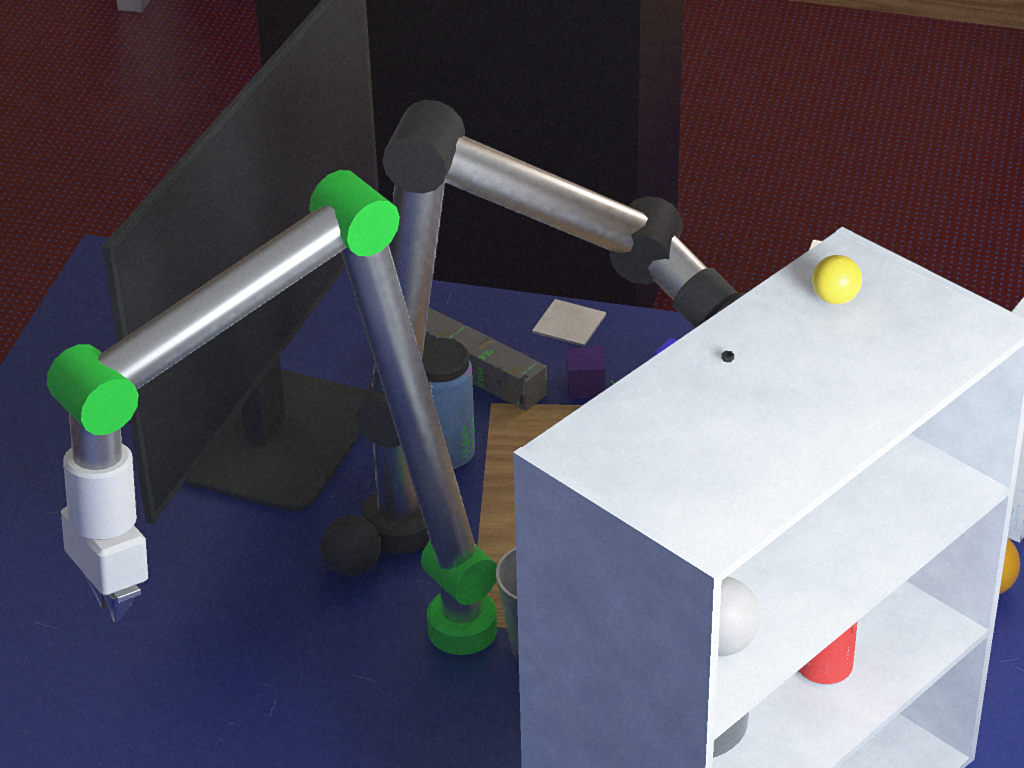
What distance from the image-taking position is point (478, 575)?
8.142 ft

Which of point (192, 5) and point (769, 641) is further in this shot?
point (192, 5)

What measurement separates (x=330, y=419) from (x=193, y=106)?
2.162 meters

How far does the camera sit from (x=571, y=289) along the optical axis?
4.125 m

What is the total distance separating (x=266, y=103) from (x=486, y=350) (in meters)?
0.458

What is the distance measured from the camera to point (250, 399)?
2752 millimetres

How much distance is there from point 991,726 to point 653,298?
6.361 feet

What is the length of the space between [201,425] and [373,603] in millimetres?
265

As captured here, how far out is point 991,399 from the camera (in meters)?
2.139

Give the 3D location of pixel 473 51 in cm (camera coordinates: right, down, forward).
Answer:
(-6.2, -53.1, 386.9)

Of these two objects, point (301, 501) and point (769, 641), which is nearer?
point (769, 641)

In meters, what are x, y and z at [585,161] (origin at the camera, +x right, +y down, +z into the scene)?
(0.120, -0.363, 3.952)

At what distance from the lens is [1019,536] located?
8.695 ft

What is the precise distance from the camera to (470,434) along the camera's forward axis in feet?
9.026

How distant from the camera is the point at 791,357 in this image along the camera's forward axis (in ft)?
6.699

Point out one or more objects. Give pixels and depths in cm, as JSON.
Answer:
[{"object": "ball", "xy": [350, 545], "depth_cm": 259.3}, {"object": "tile", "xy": [569, 322], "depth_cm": 296.9}]

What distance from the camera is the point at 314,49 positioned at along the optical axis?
2.646 meters

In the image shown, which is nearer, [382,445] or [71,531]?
[71,531]
